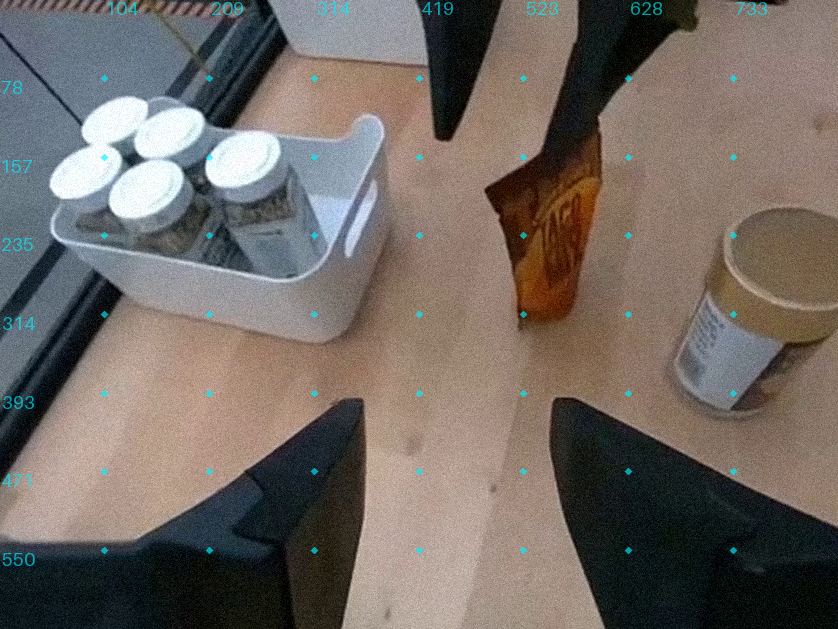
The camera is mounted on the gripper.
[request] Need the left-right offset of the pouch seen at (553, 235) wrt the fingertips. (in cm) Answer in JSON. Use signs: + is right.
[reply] {"right_cm": 7.1}
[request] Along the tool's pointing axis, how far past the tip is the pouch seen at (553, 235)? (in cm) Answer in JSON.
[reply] {"estimate_cm": 21.4}
